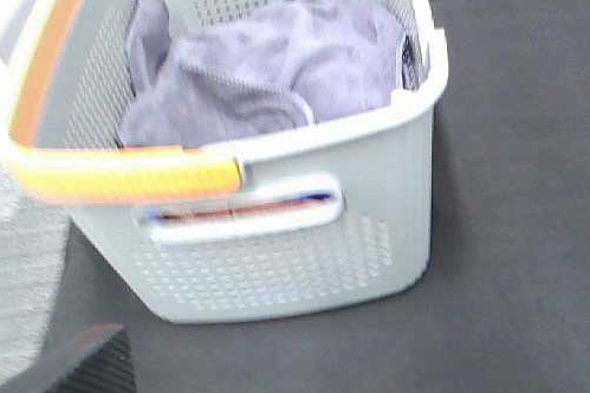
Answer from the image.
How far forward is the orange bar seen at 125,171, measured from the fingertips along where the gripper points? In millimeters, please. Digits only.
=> 190
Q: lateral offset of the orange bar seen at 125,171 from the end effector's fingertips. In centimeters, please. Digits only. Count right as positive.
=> -12.1
